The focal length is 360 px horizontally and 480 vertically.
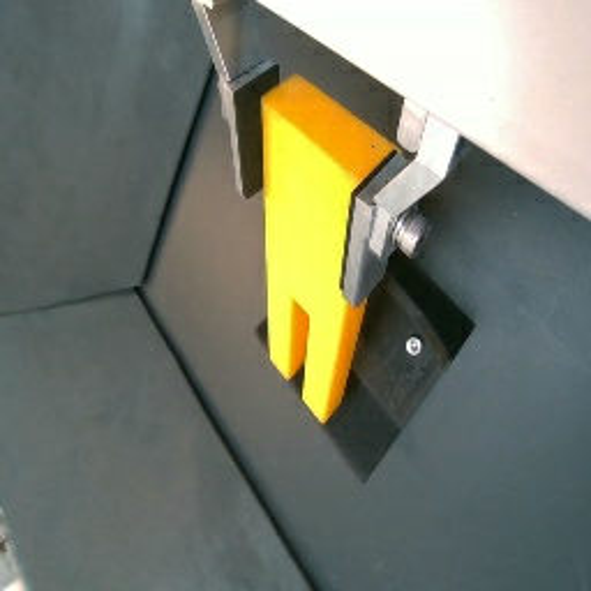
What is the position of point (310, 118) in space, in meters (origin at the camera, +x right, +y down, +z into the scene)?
(0.008, -0.047, 0.127)

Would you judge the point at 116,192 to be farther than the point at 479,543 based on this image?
Yes

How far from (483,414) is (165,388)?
309 mm

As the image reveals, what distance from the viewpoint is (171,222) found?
39.6 cm

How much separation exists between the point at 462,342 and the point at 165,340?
1.067ft

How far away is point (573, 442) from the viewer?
210 millimetres

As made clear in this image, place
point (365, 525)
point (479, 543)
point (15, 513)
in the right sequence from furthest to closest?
point (15, 513)
point (365, 525)
point (479, 543)

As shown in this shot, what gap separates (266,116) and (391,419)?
0.639ft

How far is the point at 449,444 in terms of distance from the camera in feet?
0.82

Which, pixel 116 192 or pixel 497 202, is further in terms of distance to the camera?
pixel 116 192

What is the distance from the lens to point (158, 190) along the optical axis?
0.38m

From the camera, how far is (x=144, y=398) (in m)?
0.39

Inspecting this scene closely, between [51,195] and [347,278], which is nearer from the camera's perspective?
[347,278]

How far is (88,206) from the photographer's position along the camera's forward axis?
0.39m

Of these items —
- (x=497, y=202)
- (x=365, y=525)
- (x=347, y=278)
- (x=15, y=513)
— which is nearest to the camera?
(x=347, y=278)

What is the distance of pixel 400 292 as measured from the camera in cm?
20.2

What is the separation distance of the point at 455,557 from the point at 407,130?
248 mm

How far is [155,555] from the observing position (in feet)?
1.10

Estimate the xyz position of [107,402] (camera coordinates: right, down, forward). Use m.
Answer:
(-0.199, 0.088, 0.392)

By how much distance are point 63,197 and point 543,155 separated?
0.43 meters

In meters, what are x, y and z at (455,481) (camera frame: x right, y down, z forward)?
(0.117, 0.098, 0.250)

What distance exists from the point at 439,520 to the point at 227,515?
192 millimetres

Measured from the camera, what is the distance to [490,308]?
228 mm
